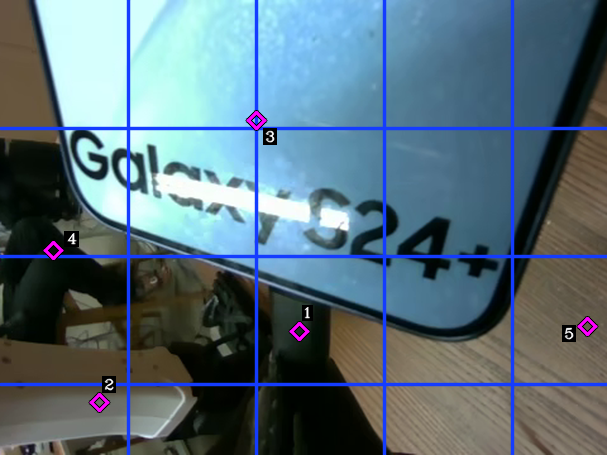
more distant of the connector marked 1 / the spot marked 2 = The spot marked 2
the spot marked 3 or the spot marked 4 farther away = The spot marked 4
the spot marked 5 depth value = 28.3 cm
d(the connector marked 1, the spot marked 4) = 188.0 cm
